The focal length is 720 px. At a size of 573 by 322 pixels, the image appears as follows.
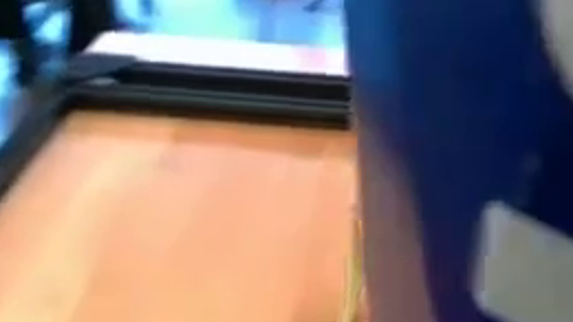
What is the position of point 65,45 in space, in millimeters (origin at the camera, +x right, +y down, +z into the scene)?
(-770, -404, 2641)

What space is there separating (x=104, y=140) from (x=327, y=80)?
22.3 cm

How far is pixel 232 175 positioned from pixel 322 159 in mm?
82

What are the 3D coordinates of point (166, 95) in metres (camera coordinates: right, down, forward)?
(-0.113, -0.062, 0.711)

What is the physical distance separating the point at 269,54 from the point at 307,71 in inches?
2.68

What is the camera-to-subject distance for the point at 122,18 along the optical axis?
255.0 cm

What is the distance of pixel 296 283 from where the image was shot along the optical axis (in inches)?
19.88

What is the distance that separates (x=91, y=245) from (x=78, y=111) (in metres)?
0.21

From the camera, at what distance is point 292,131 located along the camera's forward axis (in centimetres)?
68.0

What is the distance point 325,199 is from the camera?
0.59 metres

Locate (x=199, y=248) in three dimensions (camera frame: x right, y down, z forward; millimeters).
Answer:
(-63, 65, 539)

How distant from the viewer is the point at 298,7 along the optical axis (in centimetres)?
330.8

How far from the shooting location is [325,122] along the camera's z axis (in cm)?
68.3

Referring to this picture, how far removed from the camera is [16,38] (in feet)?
8.91

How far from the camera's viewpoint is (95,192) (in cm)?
59.6

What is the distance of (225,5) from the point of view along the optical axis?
329.0cm

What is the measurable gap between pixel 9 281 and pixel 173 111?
24.8cm
